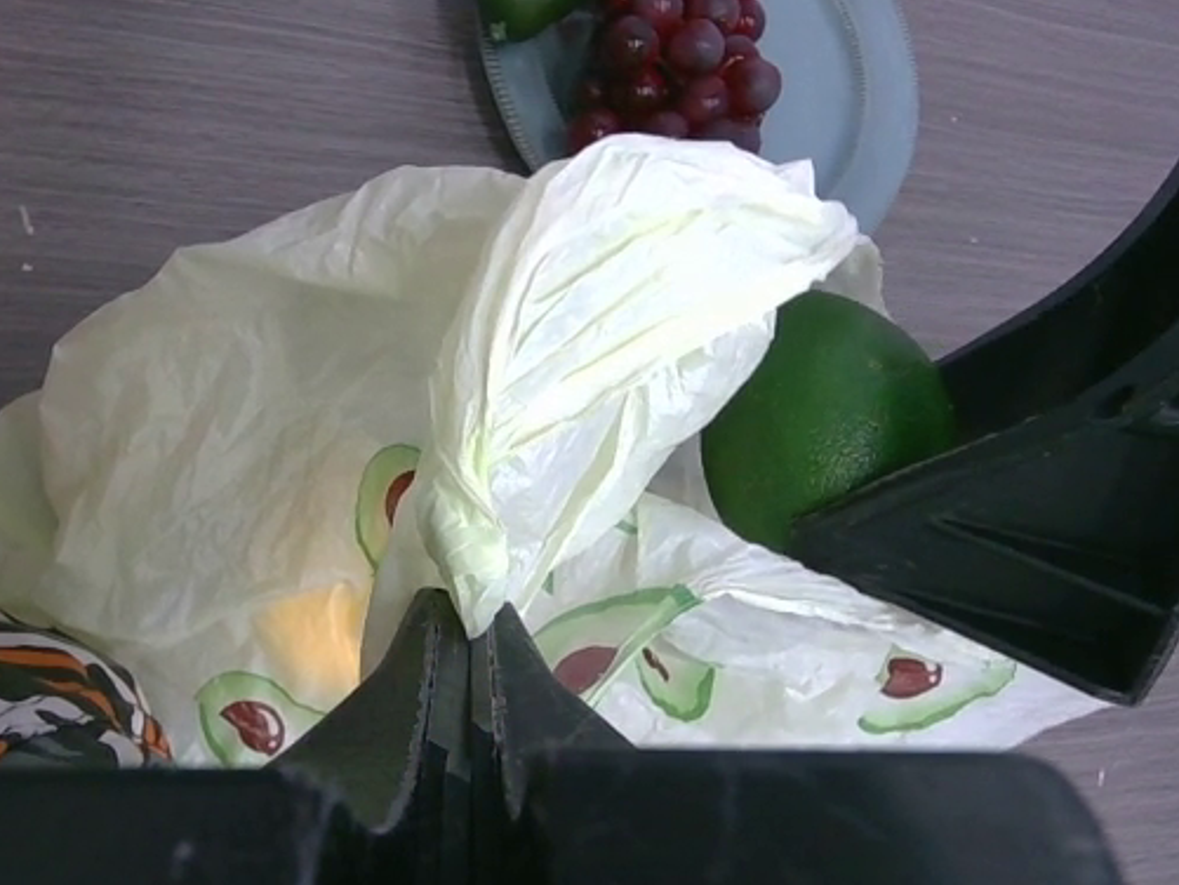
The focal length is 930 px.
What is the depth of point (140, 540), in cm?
23.8
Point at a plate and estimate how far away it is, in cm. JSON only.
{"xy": [846, 111], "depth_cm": 43.5}
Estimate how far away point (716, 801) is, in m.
0.033
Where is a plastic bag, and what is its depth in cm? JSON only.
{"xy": [384, 391], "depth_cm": 20.6}
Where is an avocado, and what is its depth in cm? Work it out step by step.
Location: (846, 406)
Edge pixels: (707, 474), (916, 346)
Size in pixels = √((916 - 707)² + (474 - 346)²) = 245 px
Physical size ≈ 6.2 cm
Distance = focal length × physical size / size in pixels = 930 × 6.2 / 245 = 23.5 cm
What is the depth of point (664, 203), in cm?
15.5
